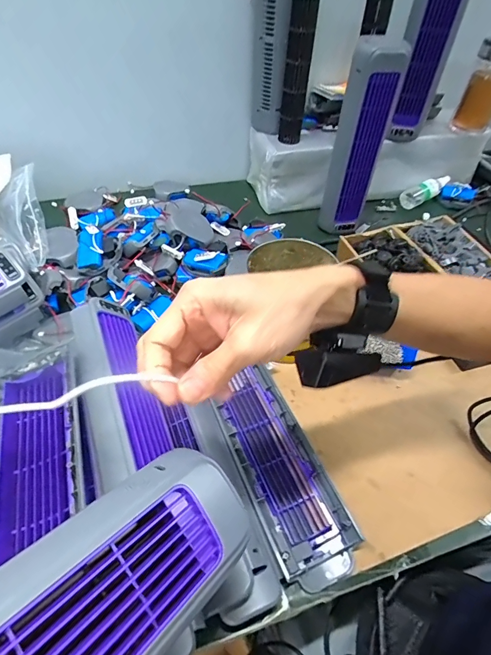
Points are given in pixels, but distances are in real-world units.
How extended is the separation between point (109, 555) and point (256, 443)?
0.891 ft

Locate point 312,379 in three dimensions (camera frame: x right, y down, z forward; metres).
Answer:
(0.050, 0.040, 0.289)

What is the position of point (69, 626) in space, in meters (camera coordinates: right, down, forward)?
(-0.078, 0.132, 0.168)

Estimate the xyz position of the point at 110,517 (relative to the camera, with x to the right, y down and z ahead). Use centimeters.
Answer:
(-7.2, 10.2, 20.4)

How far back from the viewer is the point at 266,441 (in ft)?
1.479

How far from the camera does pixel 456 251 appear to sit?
0.618 metres

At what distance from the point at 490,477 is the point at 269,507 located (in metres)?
0.267

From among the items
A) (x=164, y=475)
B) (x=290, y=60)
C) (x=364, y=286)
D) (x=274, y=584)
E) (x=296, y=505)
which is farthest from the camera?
(x=290, y=60)

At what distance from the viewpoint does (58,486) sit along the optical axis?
31.0 cm

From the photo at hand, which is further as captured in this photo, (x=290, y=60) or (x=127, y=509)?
(x=290, y=60)

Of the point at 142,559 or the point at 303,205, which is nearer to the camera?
the point at 142,559

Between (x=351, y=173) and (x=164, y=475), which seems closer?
(x=164, y=475)

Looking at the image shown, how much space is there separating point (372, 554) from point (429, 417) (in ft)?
0.616

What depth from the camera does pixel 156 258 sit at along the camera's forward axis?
630mm

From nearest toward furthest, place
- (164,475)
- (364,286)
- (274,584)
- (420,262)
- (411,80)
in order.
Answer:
1. (164,475)
2. (364,286)
3. (274,584)
4. (420,262)
5. (411,80)

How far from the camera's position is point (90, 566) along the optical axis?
0.609ft

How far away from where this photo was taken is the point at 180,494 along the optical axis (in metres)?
0.228

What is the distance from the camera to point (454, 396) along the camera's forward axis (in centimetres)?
51.3

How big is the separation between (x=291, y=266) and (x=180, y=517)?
39.9cm

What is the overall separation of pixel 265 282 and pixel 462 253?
51.6 centimetres

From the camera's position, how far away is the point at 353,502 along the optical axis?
409 millimetres

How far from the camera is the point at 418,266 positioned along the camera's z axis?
1.913 feet

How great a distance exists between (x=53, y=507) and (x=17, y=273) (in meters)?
0.309
